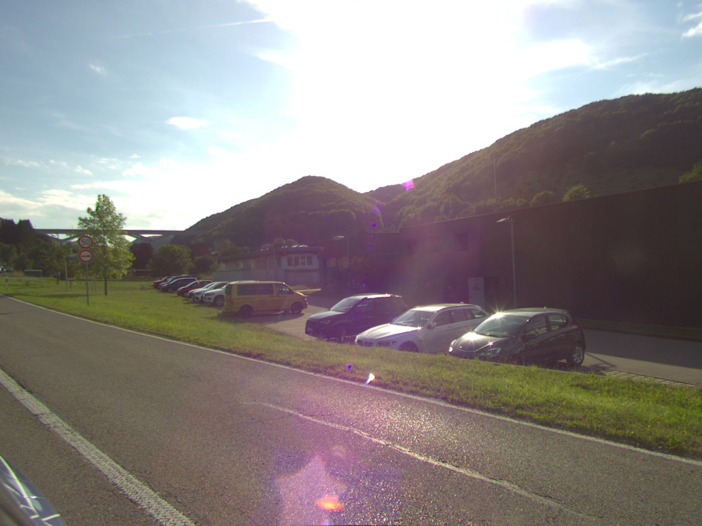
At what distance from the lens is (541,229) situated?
22.7m

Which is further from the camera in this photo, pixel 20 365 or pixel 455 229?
pixel 455 229

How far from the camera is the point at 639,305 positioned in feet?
61.0

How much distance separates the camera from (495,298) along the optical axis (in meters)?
26.5

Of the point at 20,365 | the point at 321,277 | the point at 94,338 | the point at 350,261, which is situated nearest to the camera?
the point at 20,365

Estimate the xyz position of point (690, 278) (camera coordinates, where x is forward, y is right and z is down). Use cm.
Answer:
(1690, 1340, 58)

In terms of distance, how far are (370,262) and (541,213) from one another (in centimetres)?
1492

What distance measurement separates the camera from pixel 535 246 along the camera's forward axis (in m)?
22.9

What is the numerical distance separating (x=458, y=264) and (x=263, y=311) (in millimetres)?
12512

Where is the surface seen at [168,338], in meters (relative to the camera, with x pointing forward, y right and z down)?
(10.18, -4.19, 1.69)

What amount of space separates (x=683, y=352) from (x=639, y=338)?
109 inches

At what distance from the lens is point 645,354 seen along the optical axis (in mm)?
12304

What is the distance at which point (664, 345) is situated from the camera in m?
13.9

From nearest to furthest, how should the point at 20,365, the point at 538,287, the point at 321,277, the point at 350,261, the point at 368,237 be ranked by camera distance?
the point at 20,365 < the point at 538,287 < the point at 368,237 < the point at 350,261 < the point at 321,277

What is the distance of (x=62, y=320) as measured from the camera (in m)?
14.2

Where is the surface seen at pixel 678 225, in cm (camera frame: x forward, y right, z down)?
(1717, 1311, -146)

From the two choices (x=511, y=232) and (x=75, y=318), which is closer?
(x=75, y=318)

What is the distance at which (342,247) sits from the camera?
1632 inches

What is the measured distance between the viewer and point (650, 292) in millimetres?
18205

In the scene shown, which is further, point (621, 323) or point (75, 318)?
point (621, 323)

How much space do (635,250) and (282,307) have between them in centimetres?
1781

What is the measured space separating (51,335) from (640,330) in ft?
62.2

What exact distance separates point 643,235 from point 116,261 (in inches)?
1417
